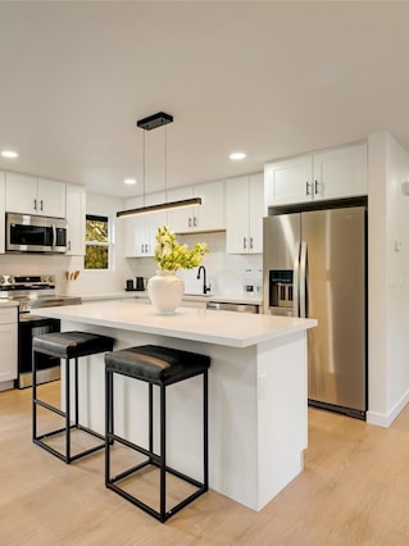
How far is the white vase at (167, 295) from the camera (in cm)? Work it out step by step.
Opposite edges: (165, 271), (165, 314)
Real span ≈ 30.2 cm
Span in pixels = 314 − 271 = 43 px
Focal length ≈ 390 px
Distance from the camera = focal length × real span / span in pixels = 390 × 30.2 / 43 = 273.9 cm
